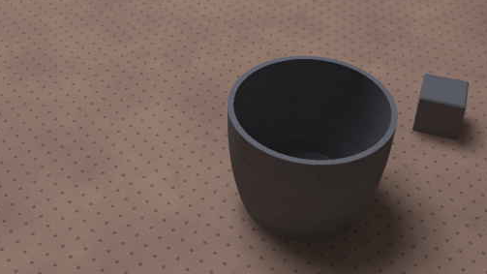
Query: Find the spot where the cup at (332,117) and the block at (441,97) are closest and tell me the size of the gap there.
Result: 5 centimeters
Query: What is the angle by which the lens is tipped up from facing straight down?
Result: 48 degrees
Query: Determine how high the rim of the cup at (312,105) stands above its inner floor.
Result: 6 centimeters
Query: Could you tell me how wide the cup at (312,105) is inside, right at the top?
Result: 8 centimeters
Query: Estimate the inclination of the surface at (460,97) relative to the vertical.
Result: 89 degrees
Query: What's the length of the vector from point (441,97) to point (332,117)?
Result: 7 centimeters
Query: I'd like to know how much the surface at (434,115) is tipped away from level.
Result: 90 degrees
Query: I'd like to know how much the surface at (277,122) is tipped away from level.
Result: 81 degrees
